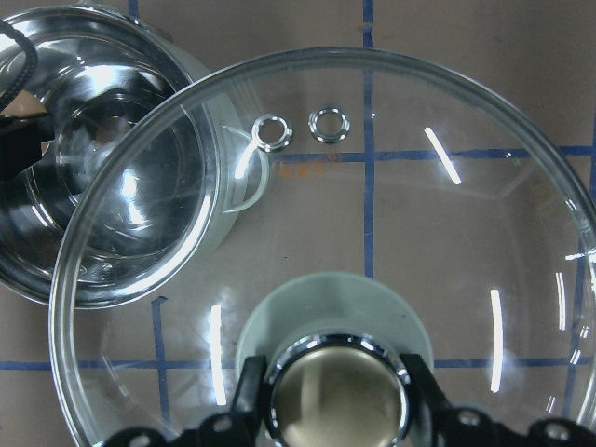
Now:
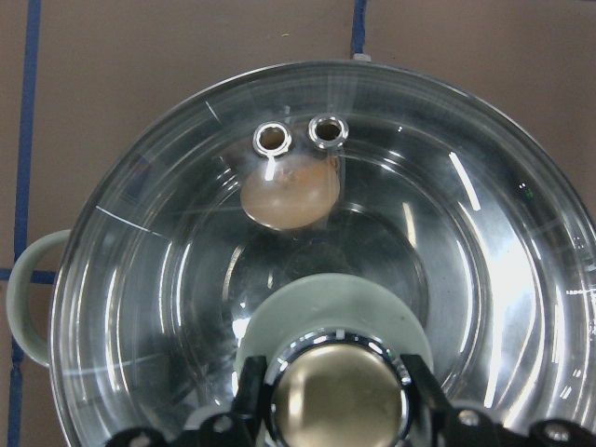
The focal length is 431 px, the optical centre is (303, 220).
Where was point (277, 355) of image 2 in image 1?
moved
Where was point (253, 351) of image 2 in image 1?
moved
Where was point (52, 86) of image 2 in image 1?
out of view
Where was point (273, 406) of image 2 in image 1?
moved
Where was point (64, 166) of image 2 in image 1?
out of view
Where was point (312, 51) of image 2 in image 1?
out of view
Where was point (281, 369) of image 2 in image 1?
moved
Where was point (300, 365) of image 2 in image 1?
moved
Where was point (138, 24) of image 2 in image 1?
out of view
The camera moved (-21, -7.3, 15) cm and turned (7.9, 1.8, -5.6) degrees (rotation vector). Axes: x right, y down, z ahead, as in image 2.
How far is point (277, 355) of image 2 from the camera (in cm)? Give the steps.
In image 1: it moved, so can't triangulate
Depth by eye ≈ 13.9 cm
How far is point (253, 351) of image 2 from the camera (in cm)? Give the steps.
In image 1: it moved, so can't triangulate
Depth by eye ≈ 15.6 cm
